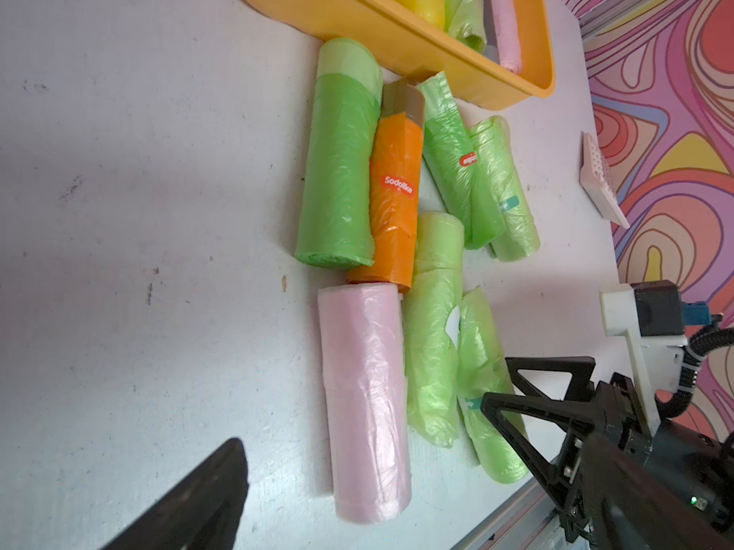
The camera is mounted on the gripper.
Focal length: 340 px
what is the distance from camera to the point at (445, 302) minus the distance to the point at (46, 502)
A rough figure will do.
3 inches
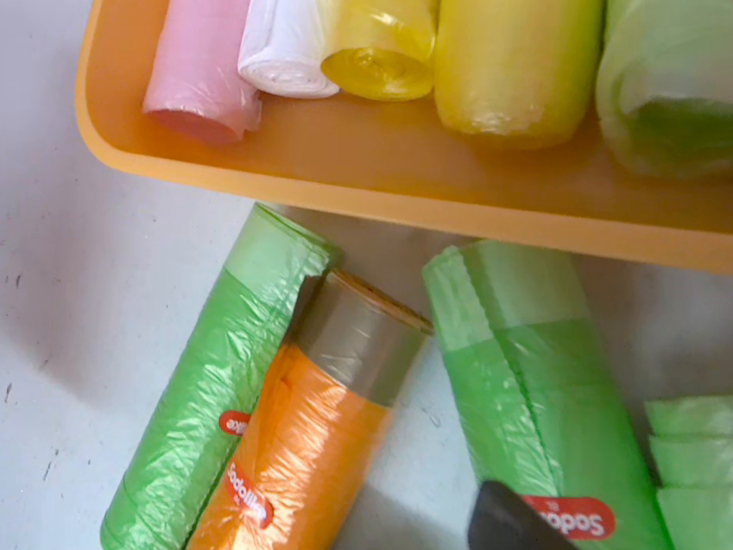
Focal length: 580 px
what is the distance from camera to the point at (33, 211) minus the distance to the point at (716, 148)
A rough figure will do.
6 inches
